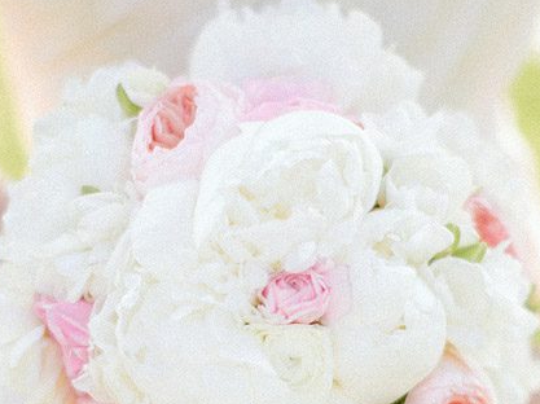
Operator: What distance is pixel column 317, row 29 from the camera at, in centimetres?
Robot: That's 91.2 centimetres.
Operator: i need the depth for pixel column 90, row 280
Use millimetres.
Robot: Estimated at 846 millimetres.
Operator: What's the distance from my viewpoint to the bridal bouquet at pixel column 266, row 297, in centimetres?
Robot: It's about 79.9 centimetres away.
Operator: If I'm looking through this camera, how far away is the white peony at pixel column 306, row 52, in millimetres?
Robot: I'd say 904 millimetres.
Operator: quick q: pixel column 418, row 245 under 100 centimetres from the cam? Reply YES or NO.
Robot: YES
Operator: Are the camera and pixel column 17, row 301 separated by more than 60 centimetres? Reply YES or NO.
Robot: YES
